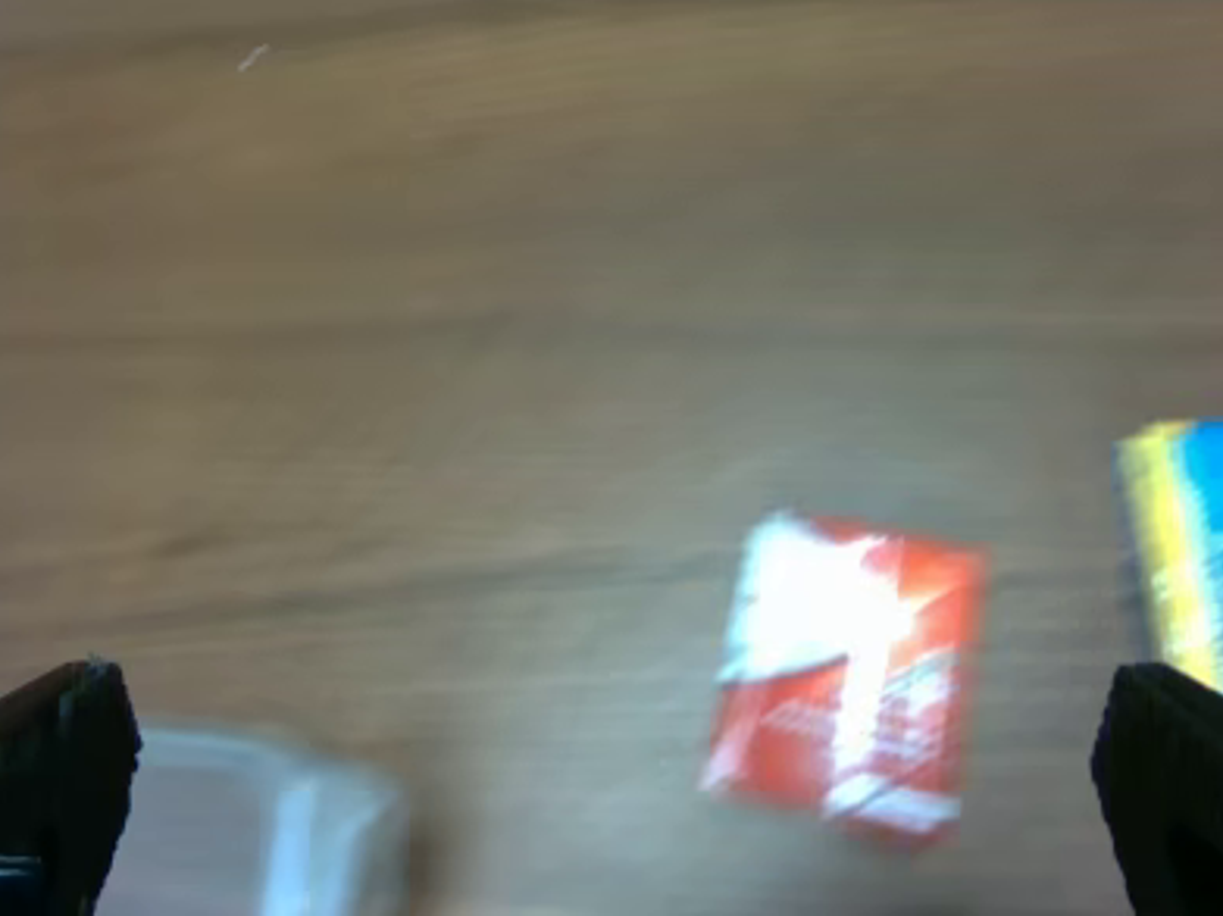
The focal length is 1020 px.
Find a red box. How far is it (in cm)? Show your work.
Position in the image: (836, 745)
Endpoints: (826, 818), (877, 528)
Apparent span = √((877 − 826)² + (818 − 528)²) = 294 px
Actual span ≈ 8.9 cm
Depth = focal length × actual span / apparent span = 1020 × 8.9 / 294 = 30.9 cm
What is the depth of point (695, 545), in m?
0.37
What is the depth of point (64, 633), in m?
0.40
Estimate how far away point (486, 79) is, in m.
0.47
